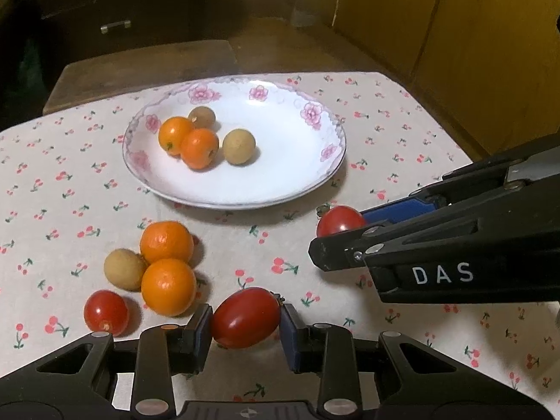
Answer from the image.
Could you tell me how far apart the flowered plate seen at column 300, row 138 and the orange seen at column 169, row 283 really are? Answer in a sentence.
The segment joining the flowered plate seen at column 300, row 138 and the orange seen at column 169, row 283 has a length of 18.6 cm.
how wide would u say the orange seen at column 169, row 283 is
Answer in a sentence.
To grasp the orange seen at column 169, row 283, the gripper must open about 3.2 cm.
